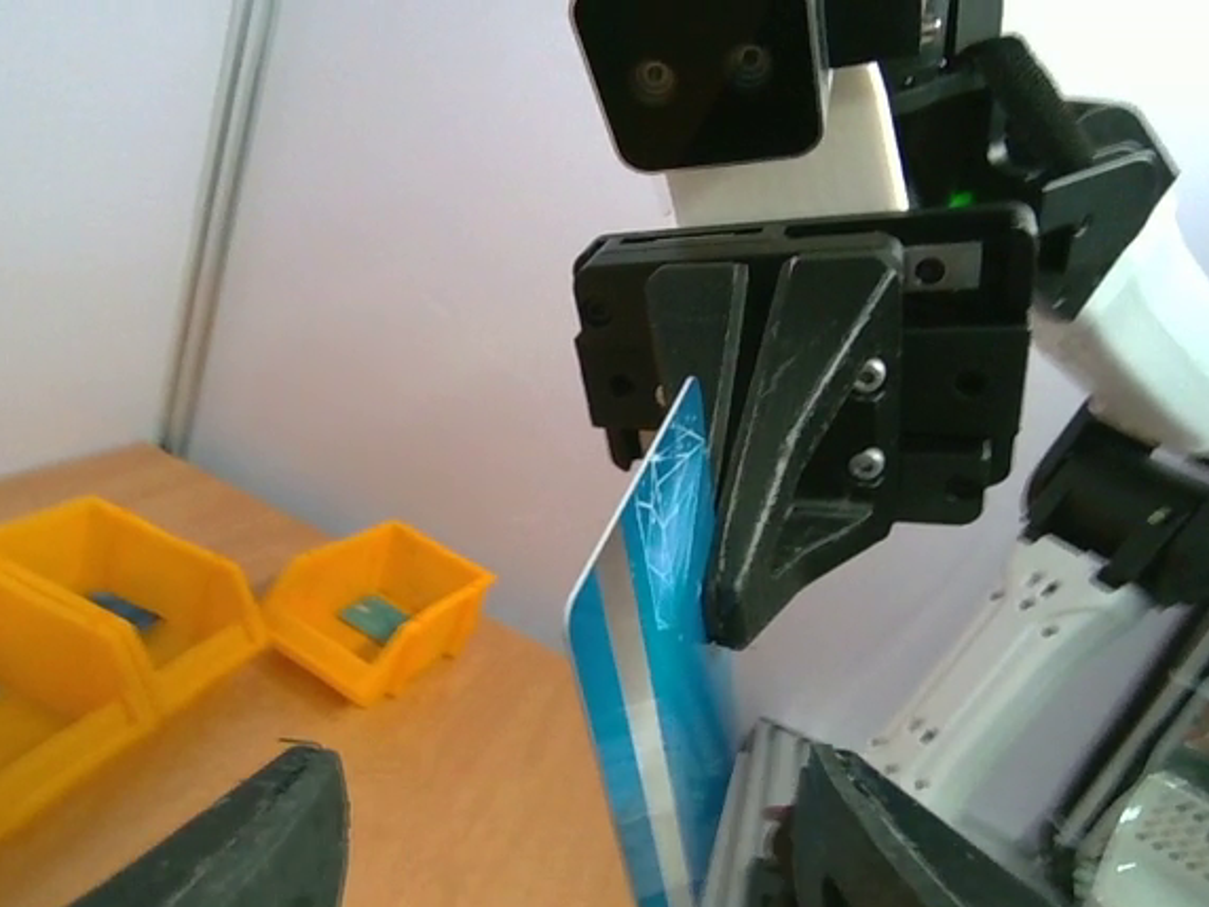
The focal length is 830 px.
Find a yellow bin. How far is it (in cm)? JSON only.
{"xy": [394, 569], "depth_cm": 78.8}
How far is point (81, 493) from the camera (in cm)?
78.5
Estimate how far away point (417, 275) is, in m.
0.82
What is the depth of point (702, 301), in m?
0.17
